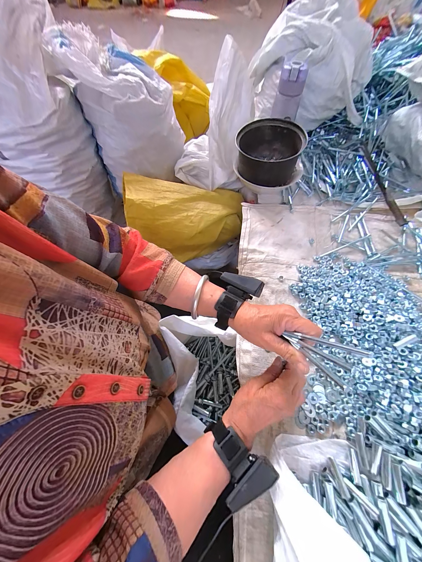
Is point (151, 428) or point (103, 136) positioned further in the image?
point (103, 136)

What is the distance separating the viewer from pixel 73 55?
1.540ft

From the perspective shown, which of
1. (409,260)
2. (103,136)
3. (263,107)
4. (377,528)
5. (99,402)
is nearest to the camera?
(99,402)

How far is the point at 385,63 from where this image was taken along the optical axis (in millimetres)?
771

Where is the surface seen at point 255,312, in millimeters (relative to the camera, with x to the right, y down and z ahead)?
(65, 45, 288)

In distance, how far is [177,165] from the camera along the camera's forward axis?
62.8cm

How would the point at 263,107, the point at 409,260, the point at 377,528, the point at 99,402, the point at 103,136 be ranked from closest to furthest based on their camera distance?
the point at 99,402 → the point at 377,528 → the point at 409,260 → the point at 103,136 → the point at 263,107

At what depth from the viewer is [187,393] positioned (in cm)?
44.1

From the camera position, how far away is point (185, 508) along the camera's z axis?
9.17 inches

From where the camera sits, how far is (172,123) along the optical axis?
584 mm

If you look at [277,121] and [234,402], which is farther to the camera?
[277,121]

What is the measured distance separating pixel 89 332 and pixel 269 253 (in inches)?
15.50

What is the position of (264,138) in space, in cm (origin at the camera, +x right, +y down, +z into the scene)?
(15.8, -42.2, 59.0)

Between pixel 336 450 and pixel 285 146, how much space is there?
70.4 centimetres

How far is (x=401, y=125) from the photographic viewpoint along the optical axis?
635 millimetres

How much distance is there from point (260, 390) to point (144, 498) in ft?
0.628

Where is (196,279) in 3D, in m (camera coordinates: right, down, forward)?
(-0.025, -0.003, 0.336)

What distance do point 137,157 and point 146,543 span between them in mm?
744

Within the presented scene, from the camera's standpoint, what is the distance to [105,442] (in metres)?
0.220

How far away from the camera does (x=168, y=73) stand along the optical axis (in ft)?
2.510

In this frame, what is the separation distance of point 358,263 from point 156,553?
59.4 cm

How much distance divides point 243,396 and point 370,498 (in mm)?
210

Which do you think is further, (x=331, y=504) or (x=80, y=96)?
(x=80, y=96)
